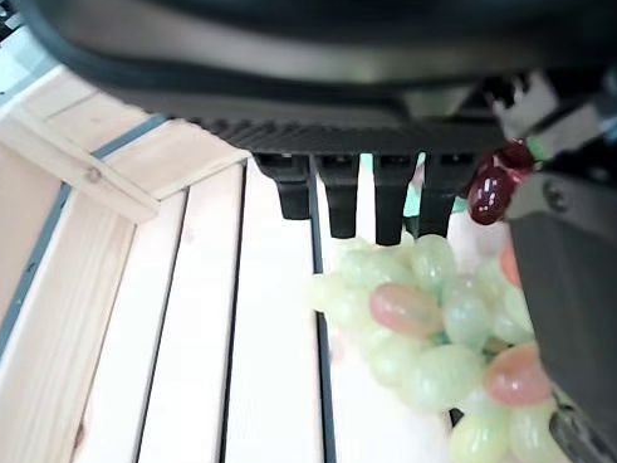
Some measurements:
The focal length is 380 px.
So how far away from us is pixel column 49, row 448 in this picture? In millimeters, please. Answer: 255 millimeters.
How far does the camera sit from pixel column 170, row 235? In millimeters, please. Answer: 343 millimeters.
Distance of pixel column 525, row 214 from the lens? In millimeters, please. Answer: 61 millimeters.
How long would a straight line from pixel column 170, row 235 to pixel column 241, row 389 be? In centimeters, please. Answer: 16.9 centimeters.
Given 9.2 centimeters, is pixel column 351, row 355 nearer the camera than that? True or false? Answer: False.
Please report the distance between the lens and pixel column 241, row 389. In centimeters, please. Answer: 21.9 centimeters.
